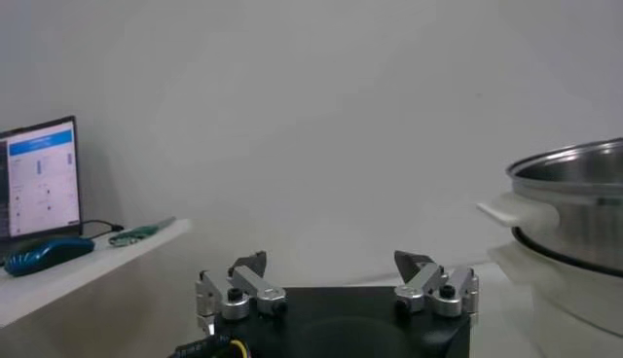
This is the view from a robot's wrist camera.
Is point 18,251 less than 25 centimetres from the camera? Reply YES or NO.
NO
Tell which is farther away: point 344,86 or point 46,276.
Point 344,86
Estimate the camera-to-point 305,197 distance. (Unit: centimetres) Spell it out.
Sixty-seven centimetres
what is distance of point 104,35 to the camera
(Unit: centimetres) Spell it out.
Seventy centimetres
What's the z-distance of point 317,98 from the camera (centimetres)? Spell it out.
Sixty-four centimetres
